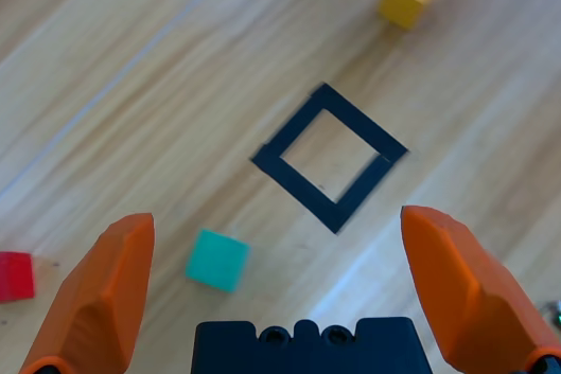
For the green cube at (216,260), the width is 42 mm.
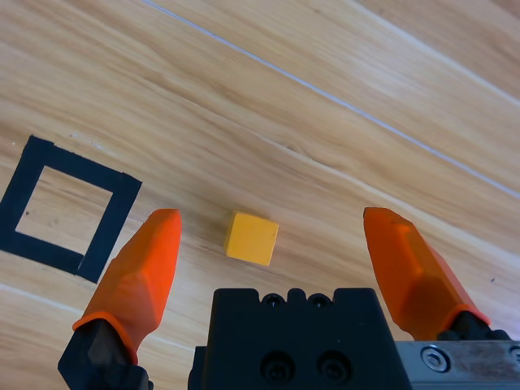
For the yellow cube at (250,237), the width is 42 mm.
